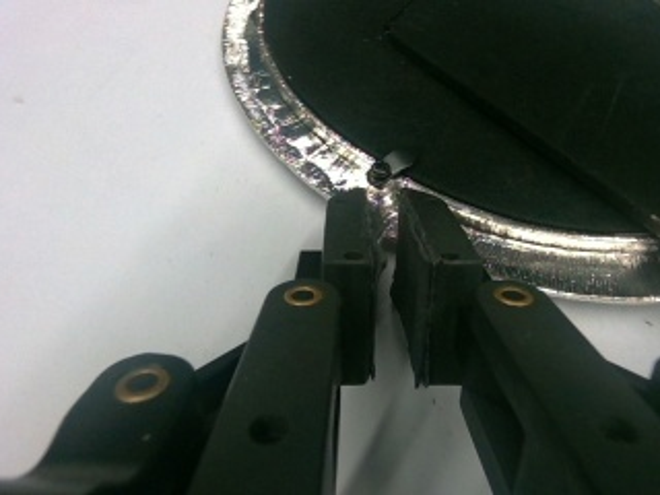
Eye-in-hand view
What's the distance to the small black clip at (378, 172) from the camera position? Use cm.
10.5 centimetres
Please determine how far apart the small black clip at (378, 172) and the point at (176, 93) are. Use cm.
8.0 centimetres
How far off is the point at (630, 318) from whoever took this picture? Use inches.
3.9 inches
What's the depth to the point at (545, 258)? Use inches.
3.7 inches
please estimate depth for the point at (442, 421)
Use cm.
9.5 centimetres
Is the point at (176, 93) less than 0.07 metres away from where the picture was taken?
nope
